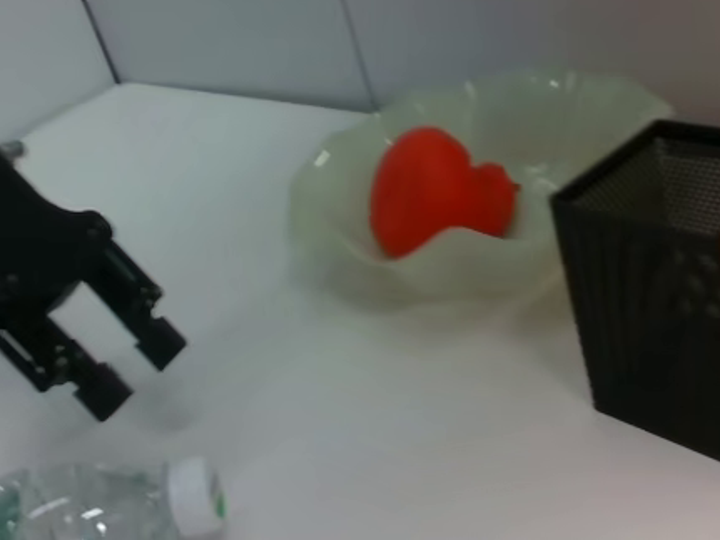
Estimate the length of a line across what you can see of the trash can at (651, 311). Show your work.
Physical size ≈ 12.8 cm
Opposite edges: (651, 126), (651, 432)
Size in the image = 432 - 126 = 306 px
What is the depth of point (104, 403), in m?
0.472
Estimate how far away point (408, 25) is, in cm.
75.5
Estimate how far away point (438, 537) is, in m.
0.415
